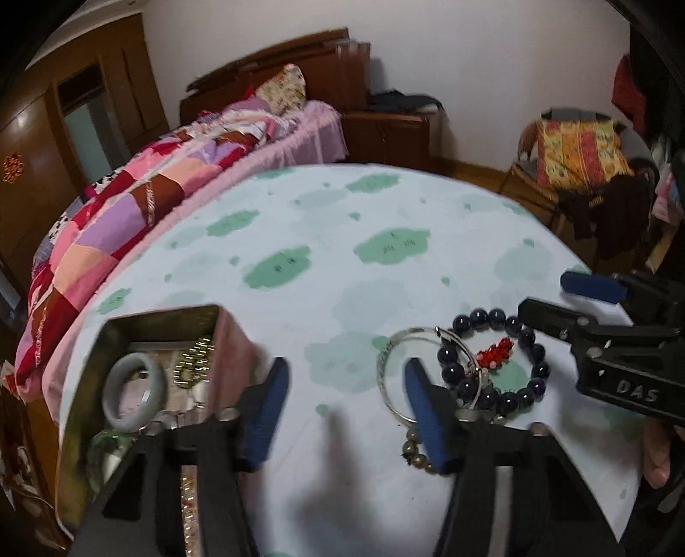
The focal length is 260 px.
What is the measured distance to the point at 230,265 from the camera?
0.248 m

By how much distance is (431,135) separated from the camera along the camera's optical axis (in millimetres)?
1204

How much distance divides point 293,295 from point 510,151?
5.934 feet

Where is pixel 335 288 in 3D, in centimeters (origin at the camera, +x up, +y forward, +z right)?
(0.6, 21.2, -0.8)

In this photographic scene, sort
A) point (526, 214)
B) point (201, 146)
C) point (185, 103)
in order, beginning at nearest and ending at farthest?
point (526, 214)
point (201, 146)
point (185, 103)

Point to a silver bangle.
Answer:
[394, 373]

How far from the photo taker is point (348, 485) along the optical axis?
0.384 feet

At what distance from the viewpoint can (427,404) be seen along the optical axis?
0.083 metres

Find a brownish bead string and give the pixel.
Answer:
(413, 450)

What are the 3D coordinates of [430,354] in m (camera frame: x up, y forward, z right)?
(-0.038, 0.164, 0.056)

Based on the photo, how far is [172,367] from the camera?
0.177 meters

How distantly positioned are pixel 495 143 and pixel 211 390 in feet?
6.179

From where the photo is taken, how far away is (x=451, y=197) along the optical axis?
265 millimetres

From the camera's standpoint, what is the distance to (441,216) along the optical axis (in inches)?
9.77

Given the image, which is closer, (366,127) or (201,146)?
(201,146)

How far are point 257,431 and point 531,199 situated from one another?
1.128 m

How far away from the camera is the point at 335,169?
1.141 feet

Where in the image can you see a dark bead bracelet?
[492,369]

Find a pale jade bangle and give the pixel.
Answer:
[134,390]

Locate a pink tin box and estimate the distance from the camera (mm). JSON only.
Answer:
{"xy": [233, 343], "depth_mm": 153}

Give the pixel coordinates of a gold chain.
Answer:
[192, 362]

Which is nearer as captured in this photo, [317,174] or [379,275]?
[379,275]

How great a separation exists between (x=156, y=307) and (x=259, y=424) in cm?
22.9
